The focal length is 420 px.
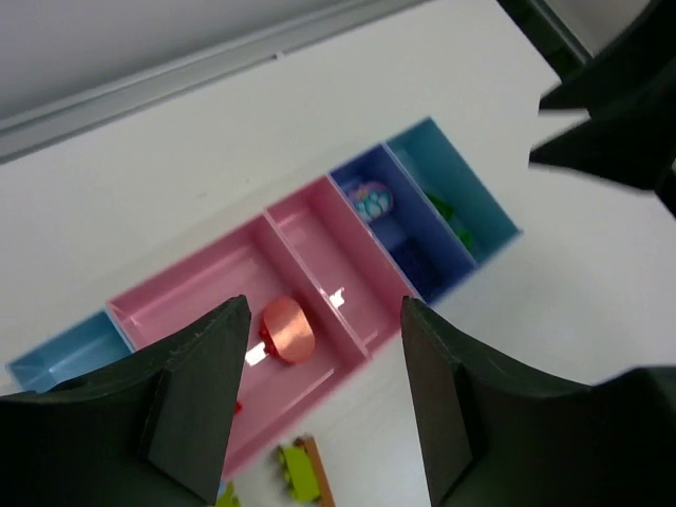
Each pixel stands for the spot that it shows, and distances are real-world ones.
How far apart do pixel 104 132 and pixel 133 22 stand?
0.120 meters

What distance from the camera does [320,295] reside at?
1.210 feet

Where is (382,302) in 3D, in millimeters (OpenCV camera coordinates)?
(44, 52, 447)

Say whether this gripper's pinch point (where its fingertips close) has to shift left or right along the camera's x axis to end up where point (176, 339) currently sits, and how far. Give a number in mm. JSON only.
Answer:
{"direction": "left", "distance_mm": 34}

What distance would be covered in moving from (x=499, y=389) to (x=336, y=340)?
0.340 meters

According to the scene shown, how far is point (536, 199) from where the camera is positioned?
563 mm

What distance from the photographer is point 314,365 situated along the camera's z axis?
0.412 meters

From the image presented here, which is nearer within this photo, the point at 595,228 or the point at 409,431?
the point at 409,431

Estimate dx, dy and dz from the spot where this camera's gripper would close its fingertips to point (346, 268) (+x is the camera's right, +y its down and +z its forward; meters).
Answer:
(0.012, -0.003, 0.305)

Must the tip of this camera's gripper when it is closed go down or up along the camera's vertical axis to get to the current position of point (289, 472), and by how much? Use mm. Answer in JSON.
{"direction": "down", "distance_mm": 170}

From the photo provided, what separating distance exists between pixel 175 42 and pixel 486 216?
0.417 meters

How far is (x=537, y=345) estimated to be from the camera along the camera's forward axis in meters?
0.493

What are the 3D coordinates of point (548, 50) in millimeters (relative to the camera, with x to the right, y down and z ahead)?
(424, -419, 841)

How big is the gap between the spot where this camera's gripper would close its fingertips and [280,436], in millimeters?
248

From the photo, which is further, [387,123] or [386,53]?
[386,53]

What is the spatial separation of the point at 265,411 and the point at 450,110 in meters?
0.450

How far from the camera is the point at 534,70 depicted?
25.35 inches

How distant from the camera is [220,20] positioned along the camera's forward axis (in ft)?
1.638

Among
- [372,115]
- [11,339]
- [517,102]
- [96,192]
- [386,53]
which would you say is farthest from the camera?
[517,102]

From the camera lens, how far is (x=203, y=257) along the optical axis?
1.277 ft

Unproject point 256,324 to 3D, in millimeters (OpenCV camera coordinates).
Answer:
(-85, 70, 409)

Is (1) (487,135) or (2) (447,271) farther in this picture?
(1) (487,135)

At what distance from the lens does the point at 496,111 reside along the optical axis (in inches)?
23.37

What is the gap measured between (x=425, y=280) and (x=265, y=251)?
18.0 cm

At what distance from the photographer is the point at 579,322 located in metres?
0.520

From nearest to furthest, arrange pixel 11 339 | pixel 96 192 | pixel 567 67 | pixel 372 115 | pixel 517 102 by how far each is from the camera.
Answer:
pixel 11 339 → pixel 96 192 → pixel 372 115 → pixel 517 102 → pixel 567 67

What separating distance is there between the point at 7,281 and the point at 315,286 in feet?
0.905
